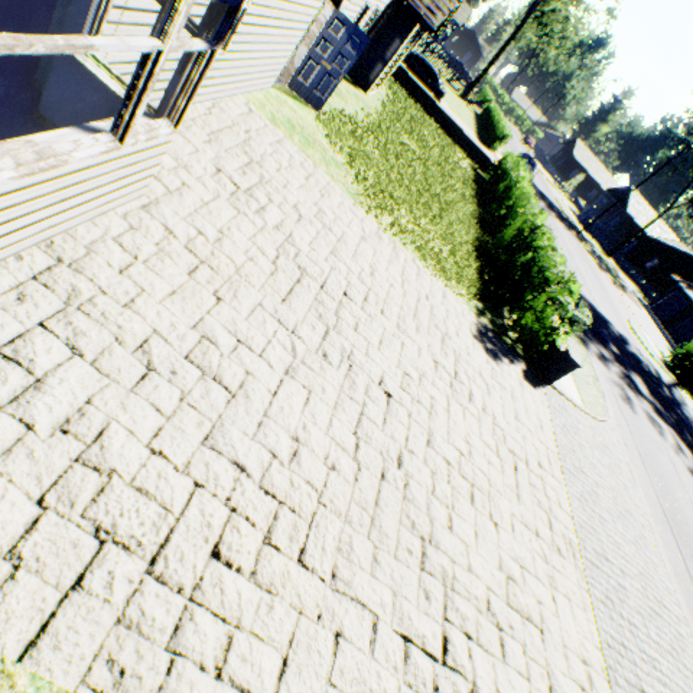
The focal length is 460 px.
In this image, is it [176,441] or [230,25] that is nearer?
[176,441]

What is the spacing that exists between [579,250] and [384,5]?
29.1 m

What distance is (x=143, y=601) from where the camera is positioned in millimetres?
3198

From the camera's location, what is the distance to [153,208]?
5.92m

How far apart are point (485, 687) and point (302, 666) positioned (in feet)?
7.72

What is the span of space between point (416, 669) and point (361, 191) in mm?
10113

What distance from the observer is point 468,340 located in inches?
410

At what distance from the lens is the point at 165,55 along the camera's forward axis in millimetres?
4040

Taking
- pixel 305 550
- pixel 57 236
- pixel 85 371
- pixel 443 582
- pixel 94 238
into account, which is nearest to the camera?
pixel 85 371

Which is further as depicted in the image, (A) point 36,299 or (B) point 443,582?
(B) point 443,582

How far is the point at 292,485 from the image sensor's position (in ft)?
15.4

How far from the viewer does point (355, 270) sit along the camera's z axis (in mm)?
8735

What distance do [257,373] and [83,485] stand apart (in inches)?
90.5

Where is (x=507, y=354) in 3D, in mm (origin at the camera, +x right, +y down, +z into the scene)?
(3986, 215, 11566)

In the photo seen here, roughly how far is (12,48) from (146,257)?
9.16 ft

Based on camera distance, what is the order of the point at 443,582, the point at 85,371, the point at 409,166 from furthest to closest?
the point at 409,166 > the point at 443,582 > the point at 85,371

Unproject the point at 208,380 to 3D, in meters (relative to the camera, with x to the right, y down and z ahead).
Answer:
(-1.45, 0.36, 4.81)

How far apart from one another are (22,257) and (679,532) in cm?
1509

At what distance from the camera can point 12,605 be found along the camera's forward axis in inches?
107

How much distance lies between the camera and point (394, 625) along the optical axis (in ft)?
14.7

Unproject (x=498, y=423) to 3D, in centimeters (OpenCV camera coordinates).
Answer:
(290, 149, 884)

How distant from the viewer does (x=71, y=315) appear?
13.8 ft

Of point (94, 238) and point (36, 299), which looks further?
point (94, 238)
